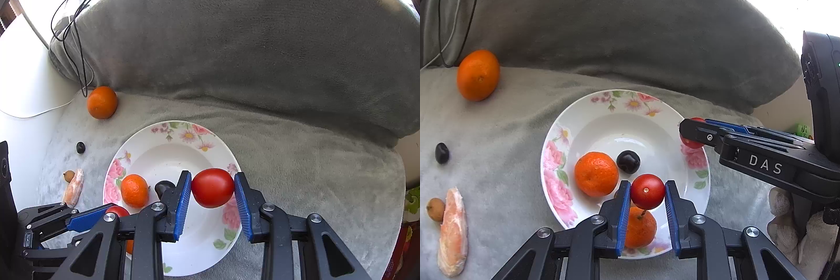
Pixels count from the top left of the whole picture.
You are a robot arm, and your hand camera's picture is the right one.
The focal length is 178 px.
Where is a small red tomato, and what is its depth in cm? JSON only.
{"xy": [648, 191], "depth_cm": 10.7}
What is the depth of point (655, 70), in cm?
26.7
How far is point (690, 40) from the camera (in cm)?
22.0
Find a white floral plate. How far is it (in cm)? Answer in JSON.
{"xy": [605, 110], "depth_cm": 19.4}
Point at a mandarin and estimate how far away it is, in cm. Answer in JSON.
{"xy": [596, 174], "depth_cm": 14.2}
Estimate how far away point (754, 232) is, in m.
0.061
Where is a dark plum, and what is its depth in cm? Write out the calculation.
Position in the image: (628, 162)
Opposite edges: (617, 156), (639, 167)
Size in pixels = √((639 - 617)² + (167 - 156)²) = 25 px
Physical size ≈ 2.5 cm
Depth = focal length × physical size / size in pixels = 178 × 2.5 / 25 = 17.8 cm
